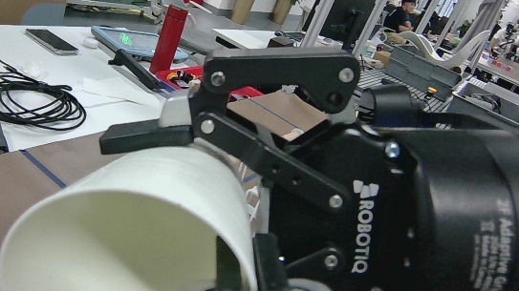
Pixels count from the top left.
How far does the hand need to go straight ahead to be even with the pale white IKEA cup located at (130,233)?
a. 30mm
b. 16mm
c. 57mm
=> a
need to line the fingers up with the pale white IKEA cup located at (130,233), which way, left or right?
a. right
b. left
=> b
